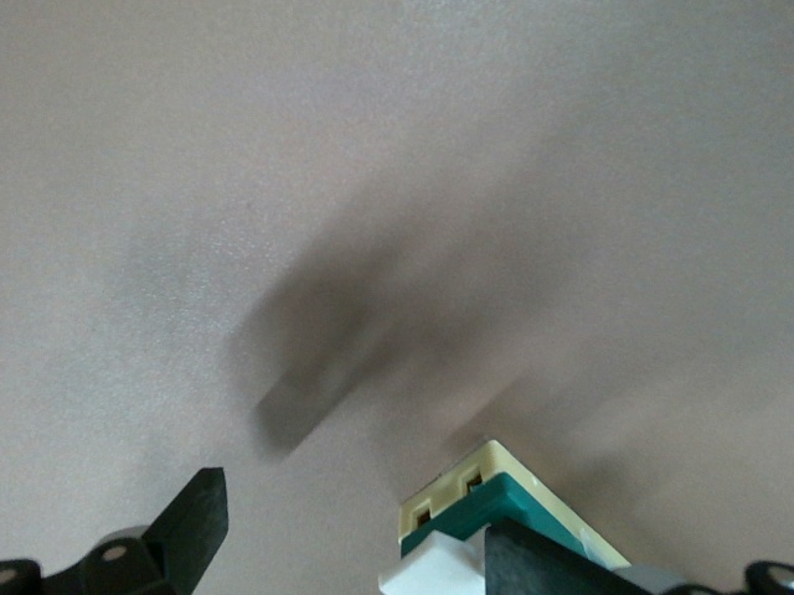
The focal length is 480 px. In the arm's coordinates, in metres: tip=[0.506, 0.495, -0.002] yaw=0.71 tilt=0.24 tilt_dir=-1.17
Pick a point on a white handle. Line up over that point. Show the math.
White handle: pixel (436, 569)
Where the gripper would land: (368, 474)
Gap right in the image ≈ 0.022 m
Gap up in the image ≈ -0.003 m
Image right, in the arm's axes = (cos(yaw), sin(yaw)) = (cos(0.71), sin(0.71)) = (0.758, 0.652)
Image up, in the arm's axes = (-sin(yaw), cos(yaw)) = (-0.652, 0.758)
Move = gap right × image right + gap up × image up = 0.022 × (0.758, 0.652) + (-0.003) × (-0.652, 0.758) = (0.019, 0.012) m
Goal = tip + move = (0.506, 0.495) + (0.019, 0.012) = (0.525, 0.507) m
Length of the move = √(0.019² + 0.012²) = 0.022 m
Lined up already (within 0.02 m)? 0.022 ≥ 0.02, so no
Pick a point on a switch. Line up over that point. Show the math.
Switch: pixel (496, 508)
Where the gripper would land: (368, 474)
Gap right in the image ≈ 0.040 m
Gap up in the image ≈ 0.009 m (measured parallel to the ground, though from here the point appears below the landing spot)
Image right, in the arm's axes = (cos(yaw), sin(yaw)) = (cos(0.71), sin(0.71)) = (0.758, 0.652)
Image up, in the arm's axes = (-sin(yaw), cos(yaw)) = (-0.652, 0.758)
Move = gap right × image right + gap up × image up = 0.040 × (0.758, 0.652) + 0.009 × (-0.652, 0.758) = (0.024, 0.033) m
Goal = tip + move = (0.506, 0.495) + (0.024, 0.033) = (0.530, 0.528) m
Length of the move = √(0.024² + 0.033²) = 0.041 m
Lined up already (within 0.02 m)? 0.041 ≥ 0.02, so no
